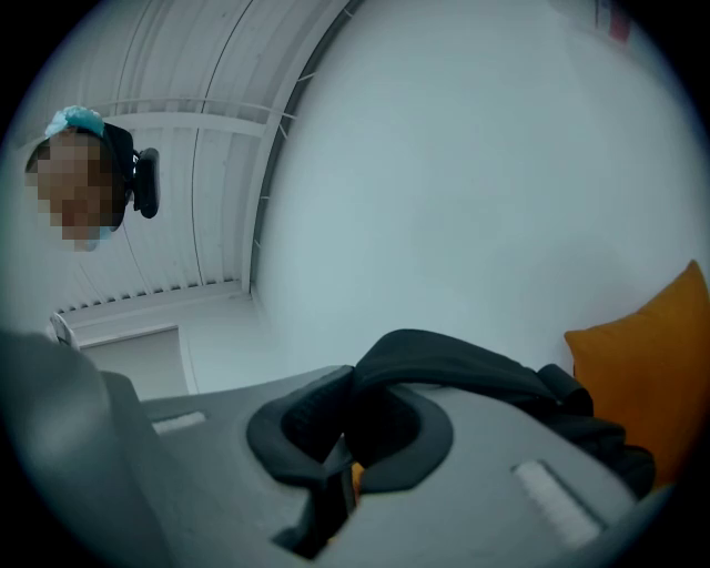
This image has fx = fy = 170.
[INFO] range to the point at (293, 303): 1.21 m
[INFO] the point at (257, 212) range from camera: 1.48 m
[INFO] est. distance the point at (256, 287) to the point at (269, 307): 0.50 m
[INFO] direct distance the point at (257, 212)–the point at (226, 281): 1.08 m
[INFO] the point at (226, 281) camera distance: 1.90 m
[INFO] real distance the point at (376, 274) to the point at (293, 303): 0.82 m
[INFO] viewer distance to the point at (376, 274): 0.62 m
